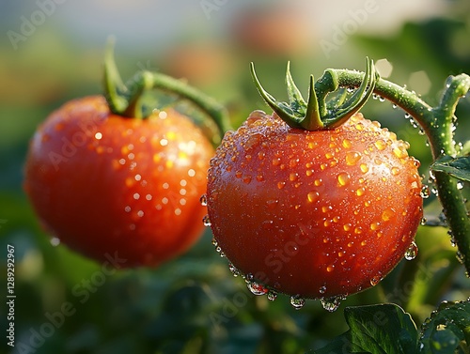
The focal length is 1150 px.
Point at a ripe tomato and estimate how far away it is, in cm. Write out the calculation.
Pixel: (312, 205)
Edge pixels: (207, 199), (421, 210)
Size in pixels = √((421 - 207)² + (210 - 199)²) = 214 px
Actual size ≈ 6.8 cm
Distance from the camera = focal length × actual size / size in pixels = 1150 × 6.8 / 214 = 36.5 cm
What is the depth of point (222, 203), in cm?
36.8
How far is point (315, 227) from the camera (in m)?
0.359
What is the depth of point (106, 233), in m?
0.459
